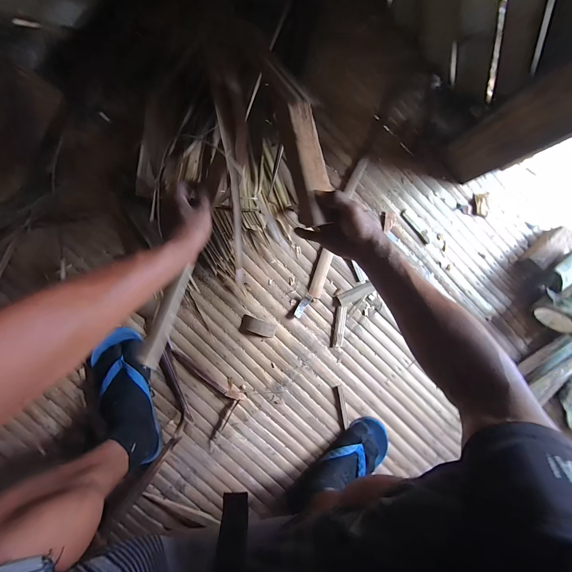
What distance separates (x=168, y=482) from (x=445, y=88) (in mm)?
1069

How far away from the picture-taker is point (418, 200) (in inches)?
23.10

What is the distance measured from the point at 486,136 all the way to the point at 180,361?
743 millimetres

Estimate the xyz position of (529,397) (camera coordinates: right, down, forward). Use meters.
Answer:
(0.240, 0.110, 0.251)

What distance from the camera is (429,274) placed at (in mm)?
589

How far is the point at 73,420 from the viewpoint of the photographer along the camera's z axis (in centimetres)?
51.5

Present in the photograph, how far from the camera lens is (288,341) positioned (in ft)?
1.81

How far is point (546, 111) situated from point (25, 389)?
0.70m

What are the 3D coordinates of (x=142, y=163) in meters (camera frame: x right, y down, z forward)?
(-0.273, -0.233, 0.485)

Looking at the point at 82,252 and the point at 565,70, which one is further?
the point at 82,252

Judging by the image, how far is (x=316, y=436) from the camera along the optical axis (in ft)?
1.89

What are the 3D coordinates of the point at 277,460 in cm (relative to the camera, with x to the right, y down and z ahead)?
(-1.9, 38.5, 56.8)

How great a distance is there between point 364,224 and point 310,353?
0.31 m

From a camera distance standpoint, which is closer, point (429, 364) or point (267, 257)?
point (429, 364)

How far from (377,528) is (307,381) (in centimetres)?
31.5

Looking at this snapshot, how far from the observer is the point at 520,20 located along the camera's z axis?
445 millimetres

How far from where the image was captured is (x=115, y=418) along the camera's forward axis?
45.5cm

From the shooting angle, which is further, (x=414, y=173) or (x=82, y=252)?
(x=414, y=173)

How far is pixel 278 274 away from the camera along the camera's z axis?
55.0 centimetres

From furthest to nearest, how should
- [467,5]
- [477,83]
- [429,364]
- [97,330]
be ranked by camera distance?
[477,83] → [467,5] → [429,364] → [97,330]

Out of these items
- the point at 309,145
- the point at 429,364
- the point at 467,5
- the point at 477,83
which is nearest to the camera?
the point at 429,364

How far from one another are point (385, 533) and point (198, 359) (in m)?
0.42

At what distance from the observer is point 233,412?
54.9 centimetres
